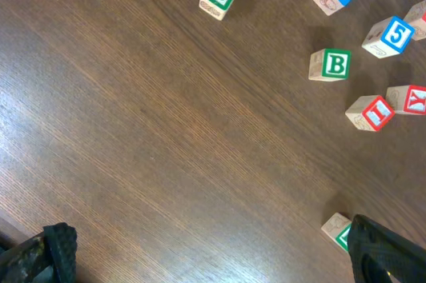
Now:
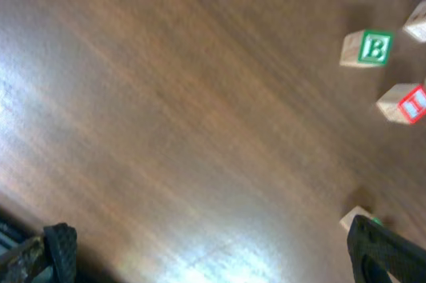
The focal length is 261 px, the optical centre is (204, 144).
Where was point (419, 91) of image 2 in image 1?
[380, 101]
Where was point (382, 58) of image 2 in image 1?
[344, 73]
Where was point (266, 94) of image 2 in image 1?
[242, 108]
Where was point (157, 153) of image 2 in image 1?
[142, 166]
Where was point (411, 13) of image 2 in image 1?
[366, 35]
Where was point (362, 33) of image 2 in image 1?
[323, 51]
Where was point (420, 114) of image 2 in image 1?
[383, 122]
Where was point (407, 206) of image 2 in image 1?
[384, 211]
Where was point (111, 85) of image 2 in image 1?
[98, 103]
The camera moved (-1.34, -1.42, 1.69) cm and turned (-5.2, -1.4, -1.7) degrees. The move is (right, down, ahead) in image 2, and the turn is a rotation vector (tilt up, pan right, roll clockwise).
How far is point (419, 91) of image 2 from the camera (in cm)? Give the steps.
Same point in image 1: (380, 101)
Lens distortion: small
Corrected for the turn = (380, 101) rotated by (5.2, 1.4, 1.7) degrees = (394, 81)
Parallax in x = 394 - 419 = -25 px
Pixels from centre = 394 - 204 = 190 px
Depth = (focal length * move right - pixels from centre * move ahead) / parallax = (261 * (-1.34) - 190 * 1.69) / (-25) = (-349.74 - 321.1) / (-25) = -670.84 / (-25) = 26.8 cm
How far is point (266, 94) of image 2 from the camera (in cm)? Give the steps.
Same point in image 1: (242, 108)
Lens distortion: small
Corrected for the turn = (242, 108) rotated by (5.2, 1.4, 1.7) degrees = (251, 85)
Parallax in x = 251 - 266 = -15 px
Pixels from centre = 251 - 204 = 47 px
Depth = (focal length * move right - pixels from centre * move ahead) / parallax = (261 * (-1.34) - 47 * 1.69) / (-15) = (-349.74 - 79.43) / (-15) = -429.17 / (-15) = 28.6 cm
